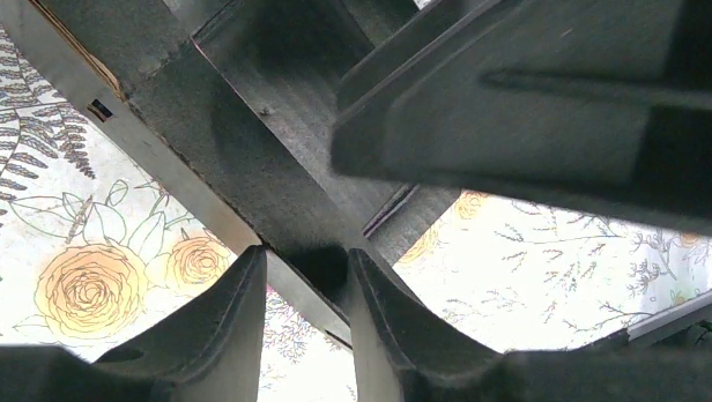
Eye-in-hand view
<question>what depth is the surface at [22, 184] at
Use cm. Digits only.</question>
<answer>16.5</answer>
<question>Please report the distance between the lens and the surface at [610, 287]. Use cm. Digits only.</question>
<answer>34.7</answer>
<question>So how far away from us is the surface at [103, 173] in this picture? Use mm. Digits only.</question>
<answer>178</answer>
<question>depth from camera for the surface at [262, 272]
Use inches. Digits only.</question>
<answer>5.4</answer>
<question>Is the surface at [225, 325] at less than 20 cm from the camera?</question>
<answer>yep</answer>
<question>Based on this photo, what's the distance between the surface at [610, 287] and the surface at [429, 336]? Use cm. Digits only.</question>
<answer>30.8</answer>
